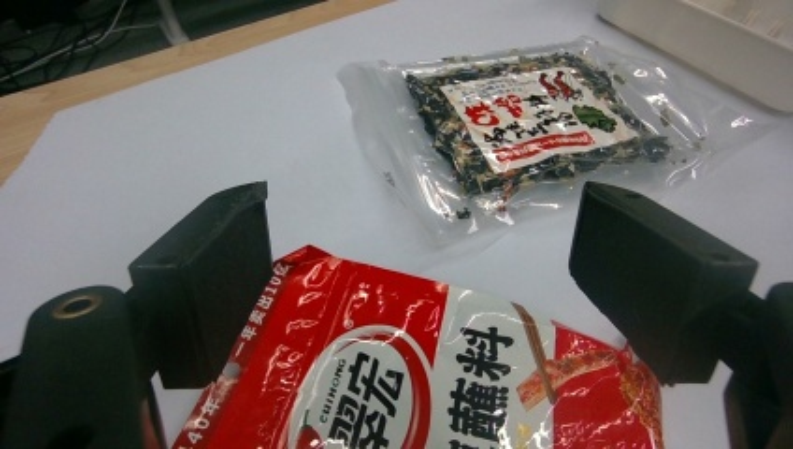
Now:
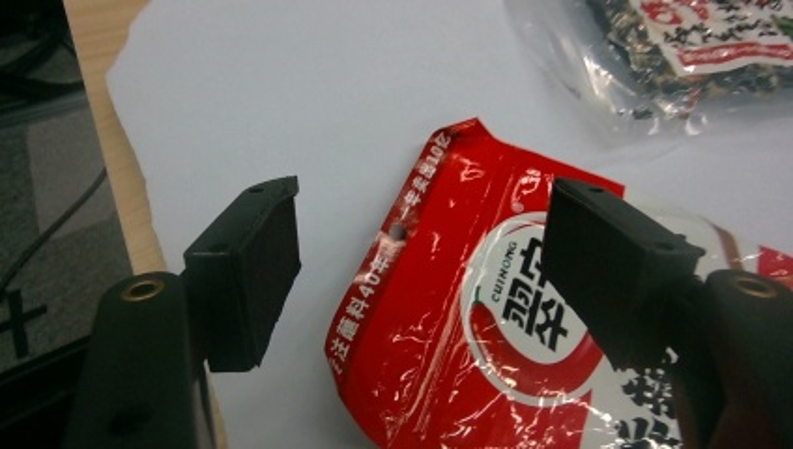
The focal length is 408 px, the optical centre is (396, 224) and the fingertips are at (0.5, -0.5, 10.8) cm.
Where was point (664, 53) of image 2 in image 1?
[484, 153]
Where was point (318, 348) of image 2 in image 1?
out of view
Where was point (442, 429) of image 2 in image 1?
out of view
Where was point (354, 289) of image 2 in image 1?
[183, 436]
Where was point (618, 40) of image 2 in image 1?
[444, 146]
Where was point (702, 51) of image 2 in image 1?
[515, 147]
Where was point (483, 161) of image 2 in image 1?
[320, 282]
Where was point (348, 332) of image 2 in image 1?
out of view
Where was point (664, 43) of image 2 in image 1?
[485, 144]
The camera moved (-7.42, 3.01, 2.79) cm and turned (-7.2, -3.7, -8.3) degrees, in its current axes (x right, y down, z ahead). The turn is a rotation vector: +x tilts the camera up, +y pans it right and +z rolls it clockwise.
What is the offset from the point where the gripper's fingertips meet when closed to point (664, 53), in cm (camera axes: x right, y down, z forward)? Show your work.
In image 1: (484, 153)
Lens distortion: small
With the camera's turn undone = (484, 153) rotated by (7.2, 3.7, 8.3) degrees = (529, 113)
Shift in x = 529 - 664 = -135 px
Pixels from centre = 529 - 396 = 133 px
Depth = (focal length * move right - pixels from centre * move ahead) / shift = (408 * (-7.42) - 133 * 2.79) / (-135) = (-3027.36 - 371.07) / (-135) = -3398.43 / (-135) = 25.2 cm
Right of the camera: about 16.8 cm
Down from the camera: about -10.8 cm
From the fingertips = (right, down, depth) - fingertips = (16.8, -10.8, 25.2) - (0.5, -0.5, 10.8) = (16.3, -10.3, 14.4) cm
Between the fingers? no
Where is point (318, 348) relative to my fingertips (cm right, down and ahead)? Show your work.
In image 1: out of view, so can't triangulate
Depth: about 16.0 cm
Right of the camera = (x - centre x) * depth / focal length = (318 - 396) * 16.0 / 408 = -3.1 cm
Down from the camera = (y - centre y) * depth / focal length = (348 - 224) * 16.0 / 408 = 4.9 cm
From the fingertips = (right, down, depth) - fingertips = (-3.1, 4.9, 16.0) - (0.5, -0.5, 10.8) = (-3.6, 5.4, 5.2) cm
Between the fingers? no
